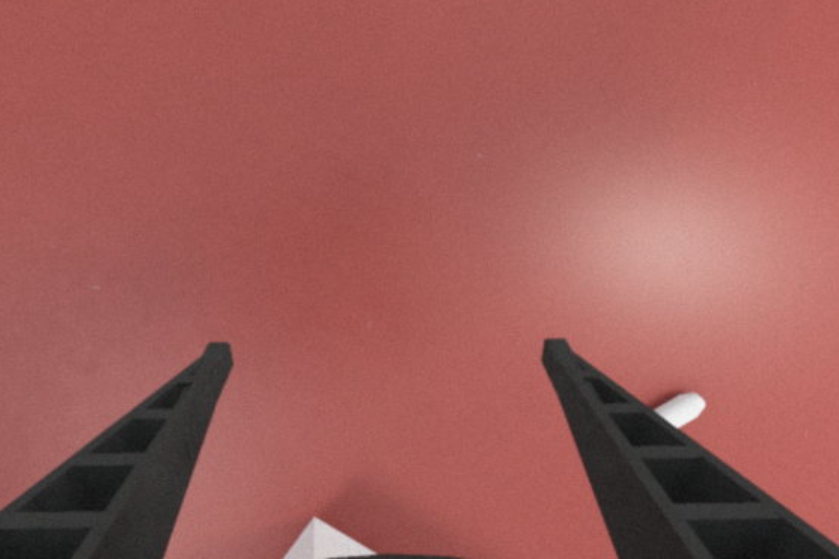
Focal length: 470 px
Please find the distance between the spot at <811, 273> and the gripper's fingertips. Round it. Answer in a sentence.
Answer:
Measured from the fingertips, the spot at <811, 273> is 26 centimetres away.
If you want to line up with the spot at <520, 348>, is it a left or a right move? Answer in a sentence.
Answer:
Measured against the claw, the spot at <520, 348> lies right.
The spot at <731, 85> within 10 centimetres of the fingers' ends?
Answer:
No.
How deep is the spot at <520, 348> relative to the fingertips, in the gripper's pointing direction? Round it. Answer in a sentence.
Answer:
The approach-axis offset between the TCP and the spot at <520, 348> is 8 centimetres.
